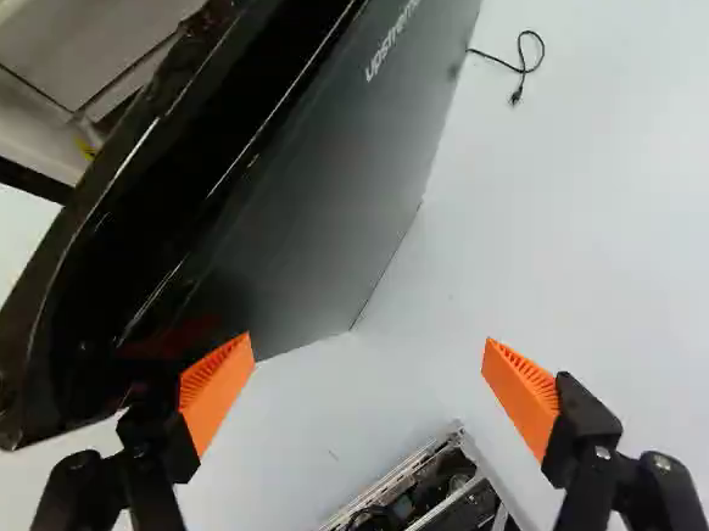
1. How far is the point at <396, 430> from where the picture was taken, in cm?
It's roughly 80.2 centimetres from the lens.
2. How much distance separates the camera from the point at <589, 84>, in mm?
I'd estimate 949 millimetres.
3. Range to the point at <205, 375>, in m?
Roughly 0.142 metres.
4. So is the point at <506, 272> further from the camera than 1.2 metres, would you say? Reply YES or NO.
NO.
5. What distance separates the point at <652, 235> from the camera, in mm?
Its depth is about 826 millimetres.
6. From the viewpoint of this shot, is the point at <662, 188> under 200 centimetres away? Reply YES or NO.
YES.
